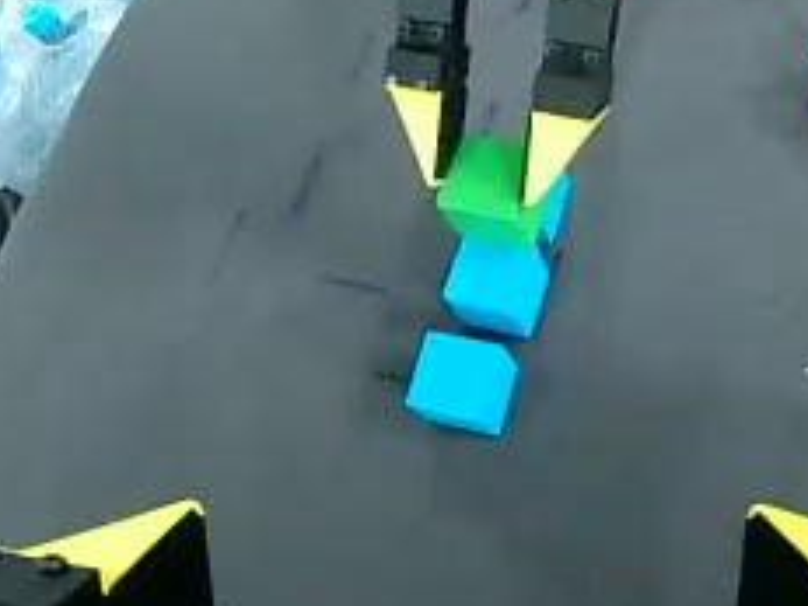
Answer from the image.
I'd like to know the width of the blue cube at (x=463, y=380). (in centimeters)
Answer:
Approx. 3.6 centimeters
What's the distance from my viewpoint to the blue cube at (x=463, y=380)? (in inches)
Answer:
Approx. 10.5 inches
